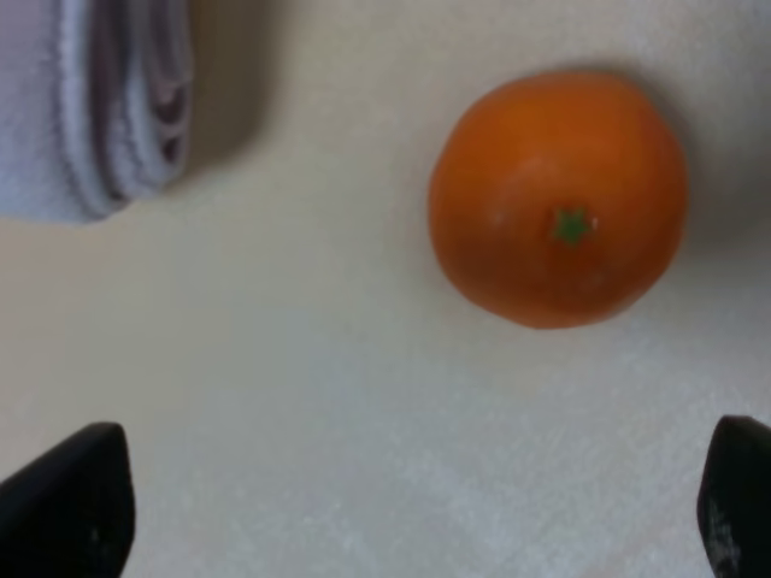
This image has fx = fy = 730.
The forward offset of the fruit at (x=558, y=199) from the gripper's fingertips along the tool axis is 8.5 centimeters.
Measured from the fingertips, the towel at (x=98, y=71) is 11.8 centimeters away.
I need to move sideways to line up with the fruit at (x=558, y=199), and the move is 4.1 centimeters to the right.
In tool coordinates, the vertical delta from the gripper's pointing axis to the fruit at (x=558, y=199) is 2.3 centimeters up.
